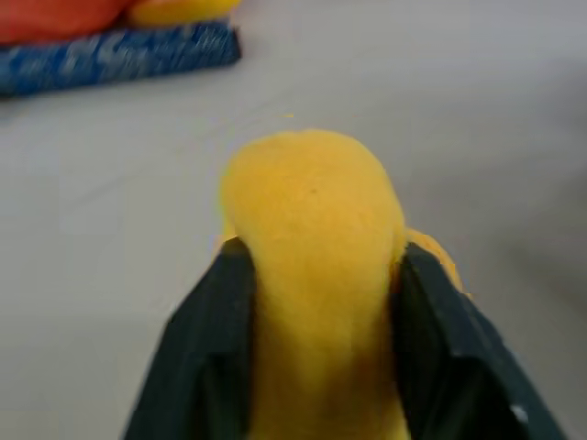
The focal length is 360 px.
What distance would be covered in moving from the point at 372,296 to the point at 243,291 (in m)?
0.026

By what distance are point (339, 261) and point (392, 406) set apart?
34 mm

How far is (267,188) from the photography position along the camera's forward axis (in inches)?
3.22

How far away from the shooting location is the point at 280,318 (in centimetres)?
7.1

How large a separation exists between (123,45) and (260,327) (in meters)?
0.315

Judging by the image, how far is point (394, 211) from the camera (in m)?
0.086

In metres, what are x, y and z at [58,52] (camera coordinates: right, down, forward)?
(-0.197, -0.142, 0.298)

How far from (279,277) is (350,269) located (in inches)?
0.56

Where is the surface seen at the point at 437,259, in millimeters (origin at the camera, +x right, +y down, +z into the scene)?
(30, 8, 75)

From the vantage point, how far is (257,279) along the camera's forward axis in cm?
7.5

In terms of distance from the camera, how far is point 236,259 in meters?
0.077

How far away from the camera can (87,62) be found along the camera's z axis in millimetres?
301

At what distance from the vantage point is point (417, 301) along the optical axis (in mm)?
68

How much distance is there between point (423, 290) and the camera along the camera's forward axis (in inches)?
2.61

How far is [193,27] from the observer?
0.305m

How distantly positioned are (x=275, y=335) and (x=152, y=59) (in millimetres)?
308

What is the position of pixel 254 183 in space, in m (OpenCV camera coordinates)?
(-0.009, -0.009, 0.085)

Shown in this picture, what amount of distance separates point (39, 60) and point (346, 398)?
0.360 metres
